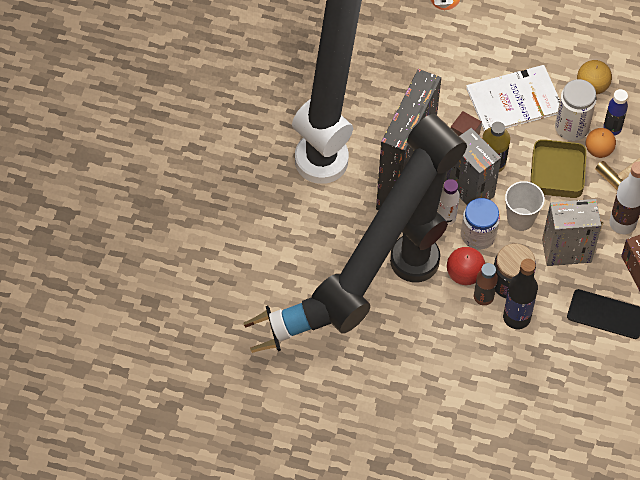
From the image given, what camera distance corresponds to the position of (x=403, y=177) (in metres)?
4.10

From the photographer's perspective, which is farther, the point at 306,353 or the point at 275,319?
the point at 306,353

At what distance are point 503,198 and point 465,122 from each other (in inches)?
7.51

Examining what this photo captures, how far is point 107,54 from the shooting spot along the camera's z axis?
4762 millimetres

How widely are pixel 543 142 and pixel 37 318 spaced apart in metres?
1.18

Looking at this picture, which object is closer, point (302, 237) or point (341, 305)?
point (341, 305)

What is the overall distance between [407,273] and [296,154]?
14.93 inches

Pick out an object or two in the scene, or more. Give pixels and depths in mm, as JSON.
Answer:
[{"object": "bottle", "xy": [521, 296], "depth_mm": 4310}, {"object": "box", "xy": [475, 169], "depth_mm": 4435}]

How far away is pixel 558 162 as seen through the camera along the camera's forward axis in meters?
4.64

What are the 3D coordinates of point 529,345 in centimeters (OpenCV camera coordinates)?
(44.3, 22.3, 441.7)

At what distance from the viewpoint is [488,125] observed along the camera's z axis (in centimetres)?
467.0

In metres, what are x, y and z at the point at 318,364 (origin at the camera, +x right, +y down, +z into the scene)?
(-0.003, 0.261, 4.387)

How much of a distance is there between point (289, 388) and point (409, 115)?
0.62m

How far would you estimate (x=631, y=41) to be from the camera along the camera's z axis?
480.2 centimetres

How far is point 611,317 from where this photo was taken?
4.44 m

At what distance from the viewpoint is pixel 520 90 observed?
471.8 cm

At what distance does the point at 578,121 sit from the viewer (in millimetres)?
4591

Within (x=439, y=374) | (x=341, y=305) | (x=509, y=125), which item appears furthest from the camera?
(x=509, y=125)
